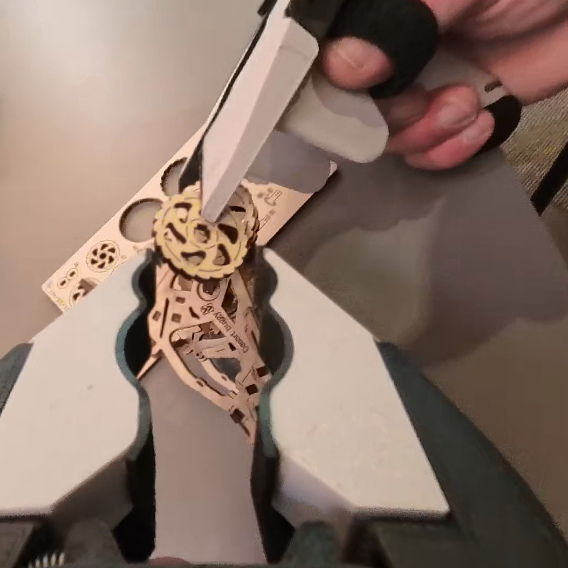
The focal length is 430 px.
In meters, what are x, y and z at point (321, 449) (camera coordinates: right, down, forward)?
(0.005, 0.027, 0.072)

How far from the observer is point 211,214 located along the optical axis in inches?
5.56

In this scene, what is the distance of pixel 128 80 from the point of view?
1.036 feet

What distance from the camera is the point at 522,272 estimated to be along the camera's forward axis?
0.728ft

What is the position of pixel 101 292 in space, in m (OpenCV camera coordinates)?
(-0.047, 0.002, 0.103)

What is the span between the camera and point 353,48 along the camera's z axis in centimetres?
14.9

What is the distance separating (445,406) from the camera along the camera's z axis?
8.4 cm

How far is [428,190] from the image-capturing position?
246 mm

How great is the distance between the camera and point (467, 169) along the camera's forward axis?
250mm

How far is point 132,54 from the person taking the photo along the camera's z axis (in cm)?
32.7

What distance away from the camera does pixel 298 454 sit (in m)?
0.070

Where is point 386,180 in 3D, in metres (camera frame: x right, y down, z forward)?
(0.050, -0.056, 0.252)
